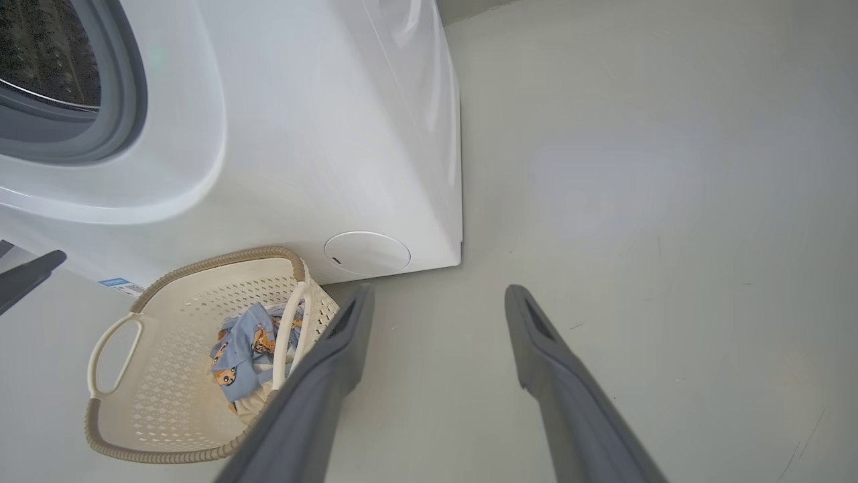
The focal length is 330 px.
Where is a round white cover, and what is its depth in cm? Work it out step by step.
Location: (367, 252)
Opposite edges: (325, 254), (410, 254)
Apparent size = 410 - 325 = 85 px
Actual size: about 10.9 cm
Depth = focal length * actual size / apparent size = 330 * 10.9 / 85 = 42.3 cm
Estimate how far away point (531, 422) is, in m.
0.34
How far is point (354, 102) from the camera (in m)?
0.24
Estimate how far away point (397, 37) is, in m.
0.28
